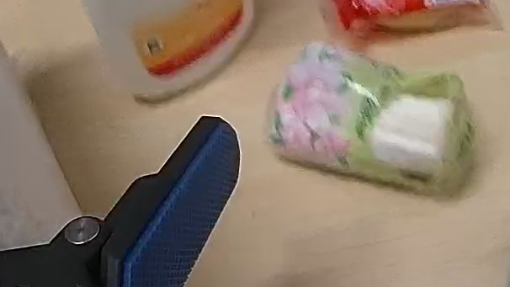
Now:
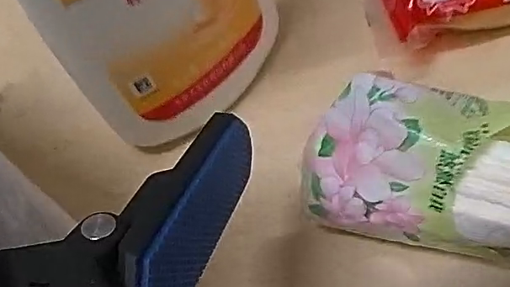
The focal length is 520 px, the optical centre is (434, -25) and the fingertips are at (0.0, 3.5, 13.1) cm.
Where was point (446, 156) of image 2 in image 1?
[369, 101]
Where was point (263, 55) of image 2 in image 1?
[242, 35]
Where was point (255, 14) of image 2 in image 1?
[238, 3]
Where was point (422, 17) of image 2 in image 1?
[362, 13]
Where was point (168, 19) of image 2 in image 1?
out of view
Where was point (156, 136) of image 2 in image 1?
[156, 87]
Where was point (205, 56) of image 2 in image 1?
[200, 29]
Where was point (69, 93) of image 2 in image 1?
[79, 56]
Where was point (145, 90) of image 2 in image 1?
[154, 49]
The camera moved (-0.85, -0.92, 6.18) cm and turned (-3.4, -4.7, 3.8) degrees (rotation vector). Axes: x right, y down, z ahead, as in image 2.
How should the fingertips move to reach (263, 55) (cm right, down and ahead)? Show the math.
Match in image 1: (242, 35)
Lens distortion: large, but it has little effect on this depth
With the camera's turn undone = (242, 35) rotated by (3.4, 4.7, -3.8) degrees = (293, 14)
Parallax in y = 14 - 55 = -41 px
Pixels from centre = 14 - (-25) = 39 px
Depth = (focal length · move down - pixels from centre · move ahead) / parallax = (520 · (-0.92) - 39 · 6.18) / (-41) = (-478.4 - 241.02) / (-41) = -719.42 / (-41) = 17.5 cm
Right of the camera ≈ -6.0 cm
Down from the camera ≈ 2.9 cm
Offset = (right, down, depth) - fingertips = (-6.0, 2.9, 17.5) - (0.0, 3.5, 13.1) = (-6.0, -0.6, 4.4) cm
Would closing now pinch that exact spot? no
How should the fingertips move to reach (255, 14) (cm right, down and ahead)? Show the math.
Match in image 1: (238, 3)
Lens distortion: too large to triangulate
Depth ≈ 17.3 cm
Right of the camera ≈ -6.2 cm
Down from the camera ≈ 1.4 cm
Offset = (right, down, depth) - fingertips = (-6.2, 1.4, 17.3) - (0.0, 3.5, 13.1) = (-6.2, -2.1, 4.2) cm
Would closing now pinch that exact spot? no
